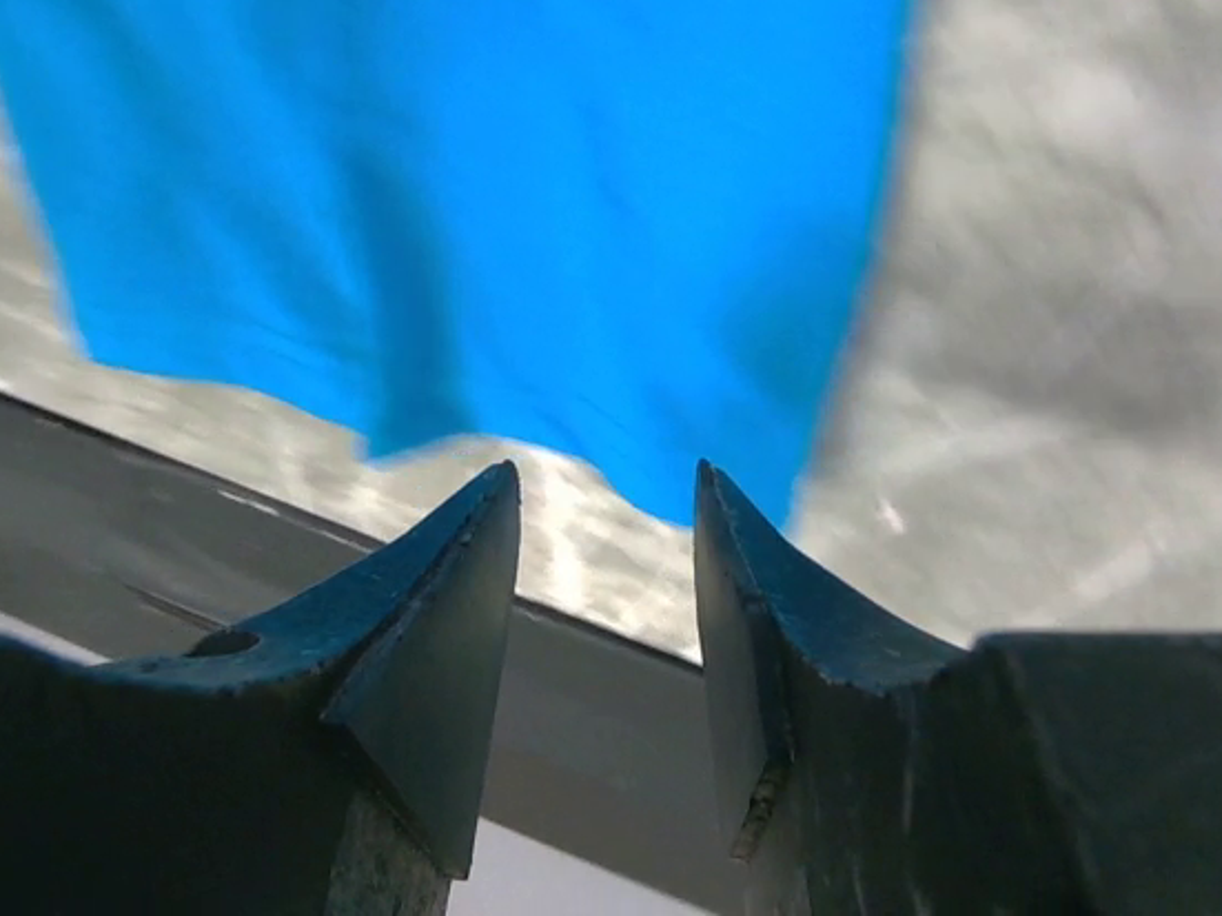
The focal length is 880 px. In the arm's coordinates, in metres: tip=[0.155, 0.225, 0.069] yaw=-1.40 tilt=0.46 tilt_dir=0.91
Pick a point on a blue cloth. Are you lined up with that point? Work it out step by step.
Blue cloth: at (418, 145)
Spot straight below the gripper: (693, 340)
Error right in the picture ~ -0.063 m
Error up in the picture ~ 0.039 m
Picture right, in the arm's axes = (cos(yaw), sin(yaw)) = (cos(-1.40), sin(-1.40)) = (0.170, -0.985)
Picture up, in the arm's axes = (-sin(yaw), cos(yaw)) = (0.985, 0.170)
Move = error right * picture right + error up * picture up = -0.063 * (0.170, -0.985) + 0.039 * (0.985, 0.170) = (0.028, 0.069) m
Goal = tip + move = (0.155, 0.225) + (0.028, 0.069) = (0.183, 0.294) m
Length of the move = sqrt(0.028**2 + 0.069**2) = 0.074 m
Lined up (within 0.02 m)? 0.074 >= 0.02, so no
